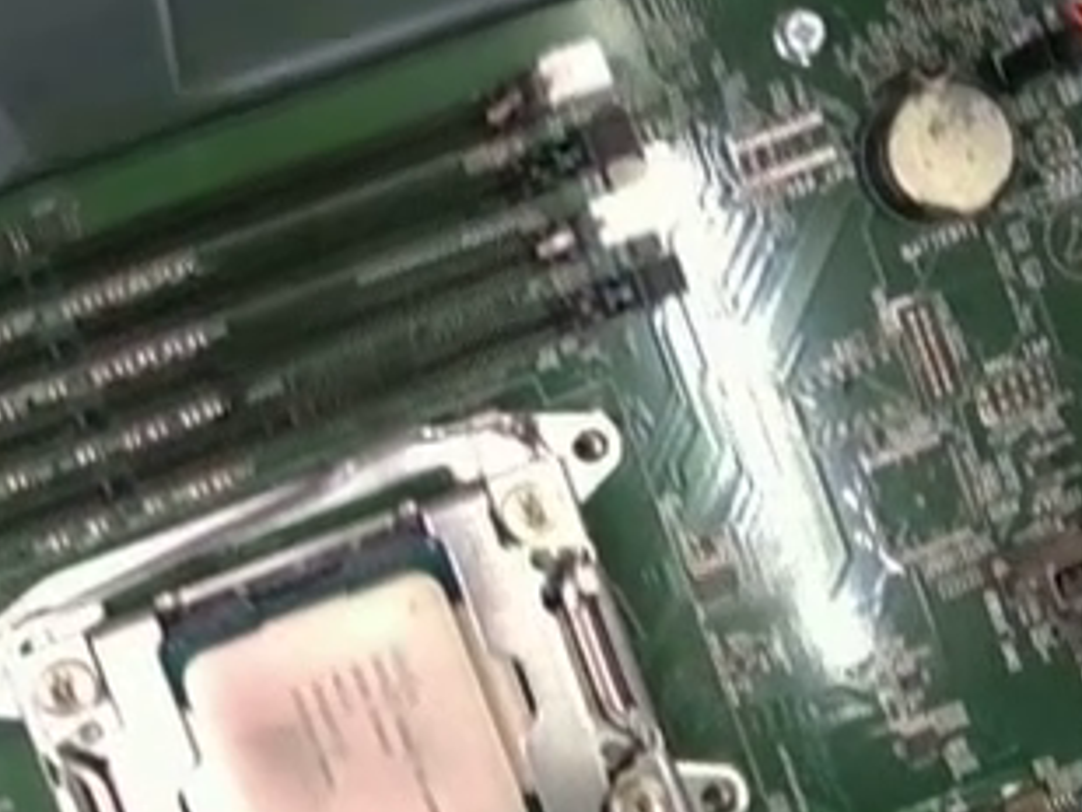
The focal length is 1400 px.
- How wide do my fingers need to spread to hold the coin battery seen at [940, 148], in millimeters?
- 23 mm
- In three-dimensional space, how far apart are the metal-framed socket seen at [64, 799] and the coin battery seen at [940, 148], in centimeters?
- 15.7 cm
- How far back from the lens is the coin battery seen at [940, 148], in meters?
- 0.205 m
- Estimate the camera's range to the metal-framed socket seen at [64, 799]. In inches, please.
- 7.6 in
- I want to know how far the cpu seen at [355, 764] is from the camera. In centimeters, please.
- 19.3 cm
